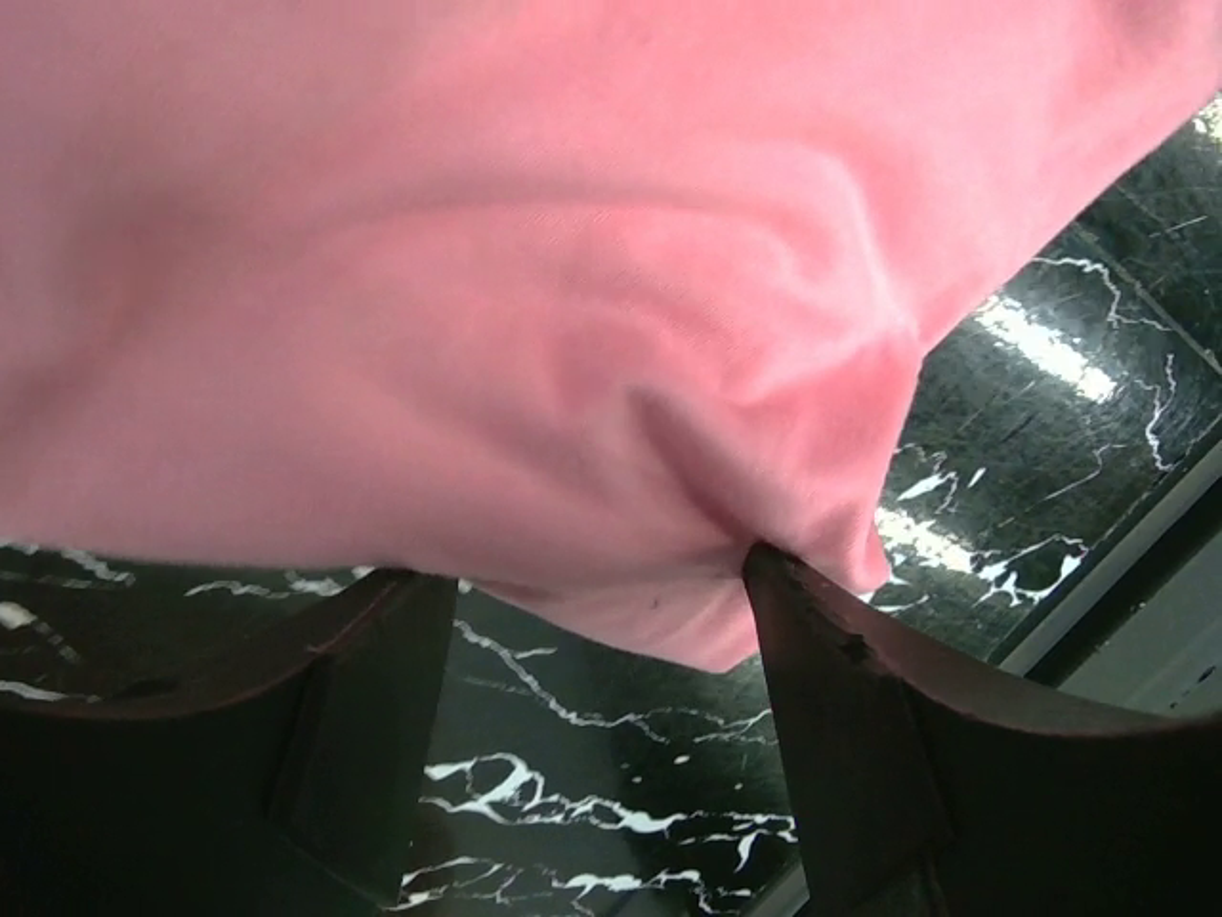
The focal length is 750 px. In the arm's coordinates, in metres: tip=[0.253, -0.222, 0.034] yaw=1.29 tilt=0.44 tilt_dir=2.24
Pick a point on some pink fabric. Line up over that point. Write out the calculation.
Pink fabric: at (541, 300)
Going straight down, the gripper lands at: (604, 562)
Error right in the picture ≈ -0.011 m
Error up in the picture ≈ 0.054 m
Picture right, in the arm's axes = (cos(yaw), sin(yaw)) = (cos(1.29), sin(1.29)) = (0.277, 0.961)
Picture up, in the arm's axes = (-sin(yaw), cos(yaw)) = (-0.961, 0.277)
Move = error right * picture right + error up * picture up = -0.011 * (0.277, 0.961) + 0.054 * (-0.961, 0.277) = (-0.055, 0.004) m
Target = tip + move = (0.253, -0.222) + (-0.055, 0.004) = (0.198, -0.218) m
Distance to move = sqrt((-0.055)^2 + 0.004^2) = 0.055 m
Lined up before the move (within 0.02 m)? 0.055 >= 0.02, so no
